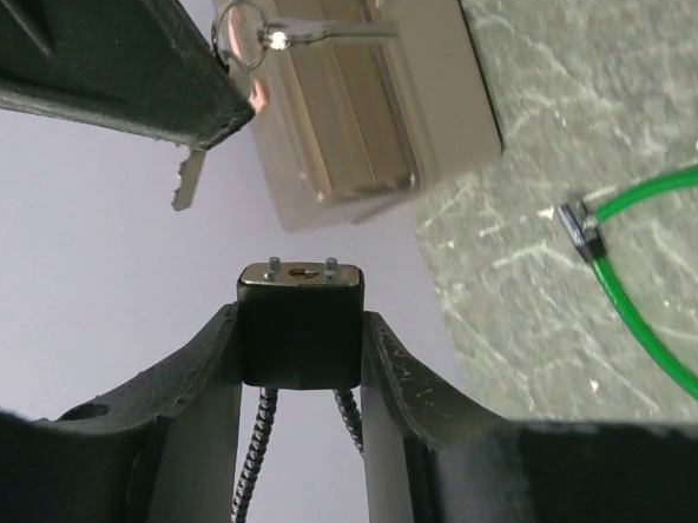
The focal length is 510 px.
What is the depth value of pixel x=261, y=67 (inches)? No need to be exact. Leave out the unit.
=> 21
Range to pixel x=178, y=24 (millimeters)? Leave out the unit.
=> 91
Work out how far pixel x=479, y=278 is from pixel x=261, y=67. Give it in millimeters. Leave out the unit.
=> 362
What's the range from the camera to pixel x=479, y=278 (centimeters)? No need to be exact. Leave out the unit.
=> 65
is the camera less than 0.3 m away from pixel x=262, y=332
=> Yes.
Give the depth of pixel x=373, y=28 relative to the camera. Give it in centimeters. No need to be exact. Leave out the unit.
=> 49
